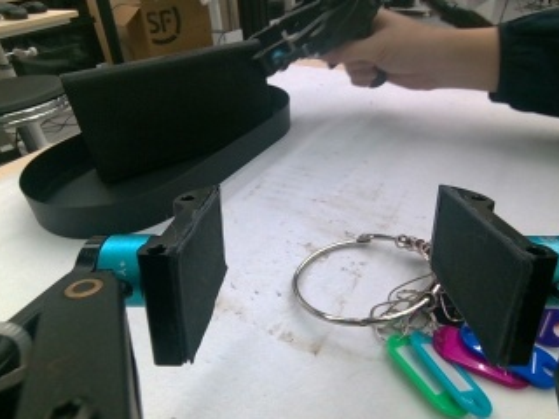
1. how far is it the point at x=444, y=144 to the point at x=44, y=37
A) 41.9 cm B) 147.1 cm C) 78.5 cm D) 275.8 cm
D) 275.8 cm
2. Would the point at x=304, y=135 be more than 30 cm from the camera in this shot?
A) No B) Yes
B) Yes
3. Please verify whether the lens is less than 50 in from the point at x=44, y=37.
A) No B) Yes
A) No
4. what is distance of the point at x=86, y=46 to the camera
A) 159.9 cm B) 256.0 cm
B) 256.0 cm
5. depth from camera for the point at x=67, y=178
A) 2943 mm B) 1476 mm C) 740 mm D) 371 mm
D) 371 mm
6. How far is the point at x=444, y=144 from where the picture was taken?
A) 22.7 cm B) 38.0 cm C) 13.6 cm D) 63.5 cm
B) 38.0 cm
